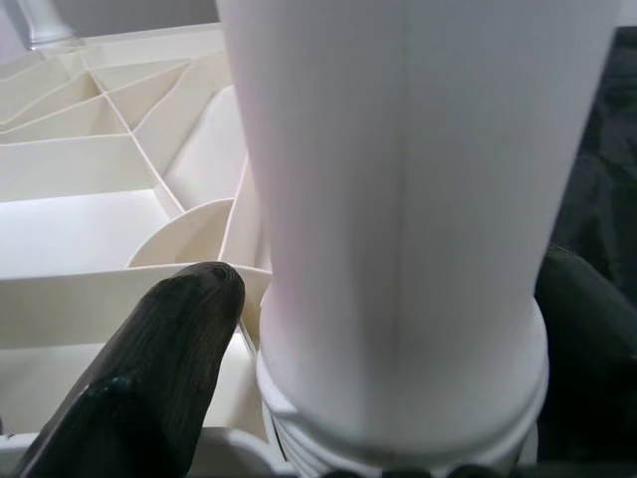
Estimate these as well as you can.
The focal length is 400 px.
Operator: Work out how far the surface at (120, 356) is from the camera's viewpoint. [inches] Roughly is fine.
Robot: 2 inches
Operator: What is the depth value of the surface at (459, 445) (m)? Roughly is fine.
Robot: 0.06 meters
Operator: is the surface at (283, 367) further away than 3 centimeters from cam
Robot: yes
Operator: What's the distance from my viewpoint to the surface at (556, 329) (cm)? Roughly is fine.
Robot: 7 centimeters
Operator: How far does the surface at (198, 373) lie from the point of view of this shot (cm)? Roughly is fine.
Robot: 7 centimeters
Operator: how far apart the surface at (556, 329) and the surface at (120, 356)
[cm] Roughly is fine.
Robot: 7 centimeters
